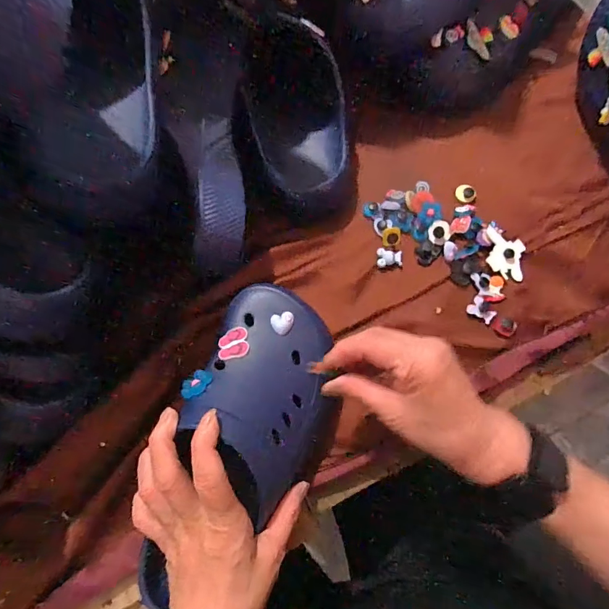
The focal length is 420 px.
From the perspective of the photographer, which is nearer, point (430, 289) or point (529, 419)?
point (430, 289)

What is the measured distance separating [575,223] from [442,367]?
278 mm

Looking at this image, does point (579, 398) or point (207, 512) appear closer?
point (207, 512)

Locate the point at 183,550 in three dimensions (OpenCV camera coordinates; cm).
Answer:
(-8.1, 16.5, 27.4)

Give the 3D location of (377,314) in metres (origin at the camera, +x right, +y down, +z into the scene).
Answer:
(0.071, 0.011, 0.402)

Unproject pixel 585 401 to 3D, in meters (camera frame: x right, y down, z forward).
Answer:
(0.614, 0.214, 0.870)

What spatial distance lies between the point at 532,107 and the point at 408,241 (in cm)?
24.0

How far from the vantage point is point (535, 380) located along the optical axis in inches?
14.88

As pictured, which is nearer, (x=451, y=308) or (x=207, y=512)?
(x=207, y=512)

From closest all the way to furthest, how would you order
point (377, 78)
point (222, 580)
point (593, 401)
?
1. point (222, 580)
2. point (377, 78)
3. point (593, 401)

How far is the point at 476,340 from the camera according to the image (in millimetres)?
382

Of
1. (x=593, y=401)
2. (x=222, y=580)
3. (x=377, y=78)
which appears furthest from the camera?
(x=593, y=401)

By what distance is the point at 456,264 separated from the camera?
0.413m

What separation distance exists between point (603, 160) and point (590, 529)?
0.378 metres

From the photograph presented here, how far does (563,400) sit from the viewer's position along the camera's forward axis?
887 millimetres

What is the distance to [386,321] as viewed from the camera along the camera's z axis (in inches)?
15.66

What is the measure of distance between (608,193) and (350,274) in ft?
0.925

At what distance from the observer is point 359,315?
0.403 meters

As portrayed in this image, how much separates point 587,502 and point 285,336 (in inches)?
9.49

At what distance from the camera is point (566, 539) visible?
0.257m

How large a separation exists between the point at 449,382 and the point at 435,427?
31 mm

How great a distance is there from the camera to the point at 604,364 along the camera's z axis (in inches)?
34.02

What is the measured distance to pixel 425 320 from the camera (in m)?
0.393
